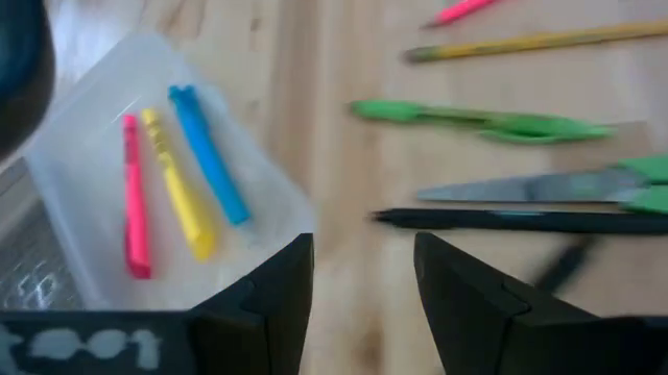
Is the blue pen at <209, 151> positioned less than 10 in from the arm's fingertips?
Yes.
